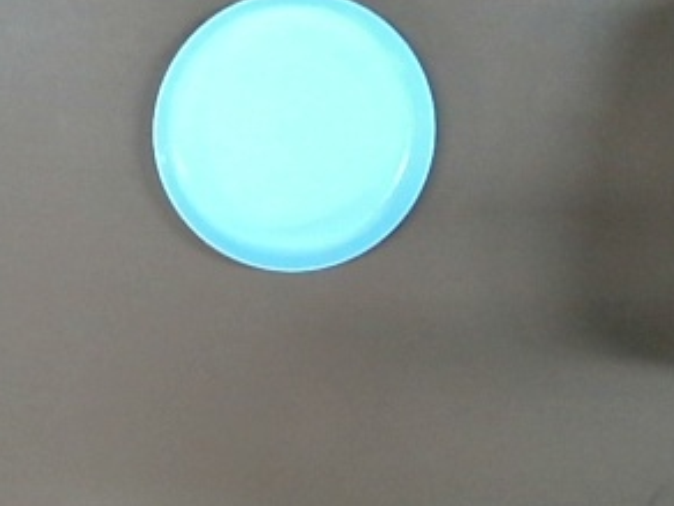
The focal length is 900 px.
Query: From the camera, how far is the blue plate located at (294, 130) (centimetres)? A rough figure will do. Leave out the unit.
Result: 61
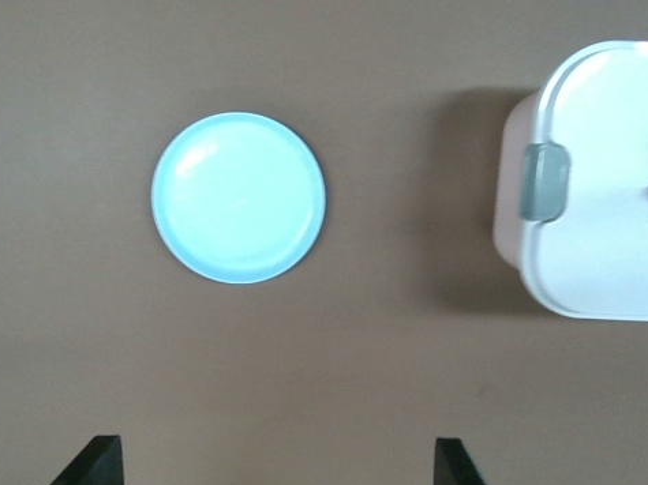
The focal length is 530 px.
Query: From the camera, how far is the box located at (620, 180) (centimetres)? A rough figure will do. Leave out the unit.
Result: 46
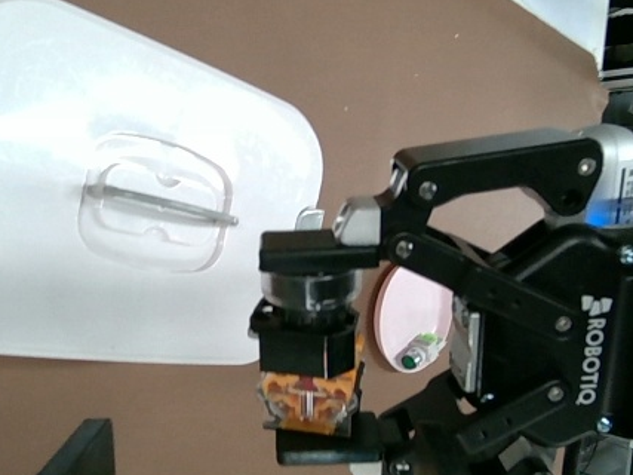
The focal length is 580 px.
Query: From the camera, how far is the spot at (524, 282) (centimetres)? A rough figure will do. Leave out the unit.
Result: 20
